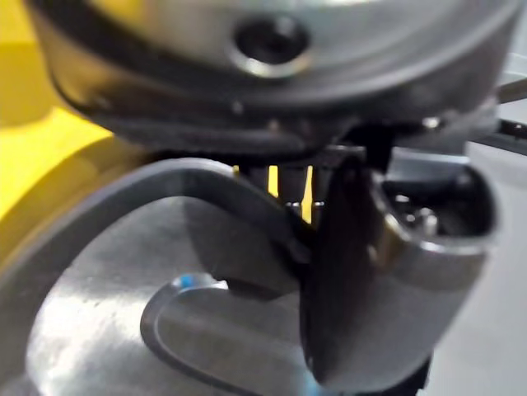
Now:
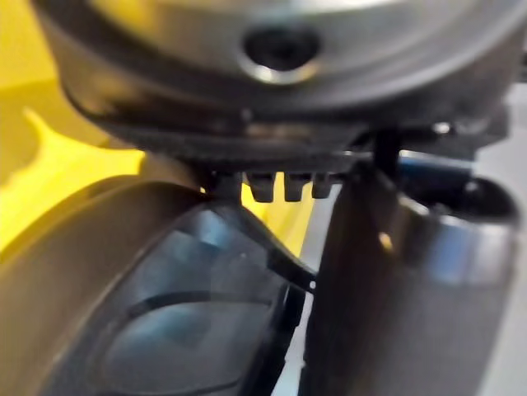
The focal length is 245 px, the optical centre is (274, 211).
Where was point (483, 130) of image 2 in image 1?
on the gripper
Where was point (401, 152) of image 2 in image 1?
moved
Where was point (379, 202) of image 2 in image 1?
on the gripper
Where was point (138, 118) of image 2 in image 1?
on the gripper
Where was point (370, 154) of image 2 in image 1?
on the gripper
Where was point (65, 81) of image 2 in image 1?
on the gripper
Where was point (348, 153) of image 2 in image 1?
on the gripper
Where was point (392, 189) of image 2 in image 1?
on the gripper
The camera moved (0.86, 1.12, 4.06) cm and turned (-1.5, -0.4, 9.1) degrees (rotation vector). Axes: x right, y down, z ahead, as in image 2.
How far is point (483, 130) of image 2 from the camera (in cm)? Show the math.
Match in image 1: it moves with the camera, so can't triangulate
Depth by eye ≈ 4.6 cm
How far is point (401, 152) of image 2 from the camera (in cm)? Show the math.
Match in image 1: it moved, so can't triangulate
Depth by eye ≈ 4.2 cm
